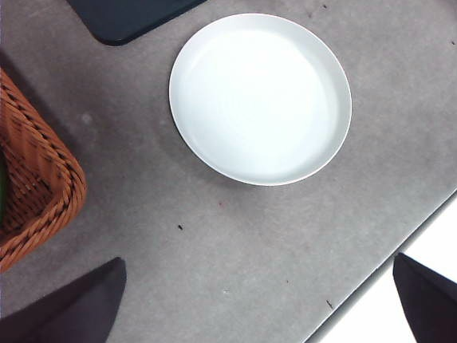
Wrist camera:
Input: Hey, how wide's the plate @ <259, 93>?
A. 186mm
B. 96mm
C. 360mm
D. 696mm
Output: A. 186mm
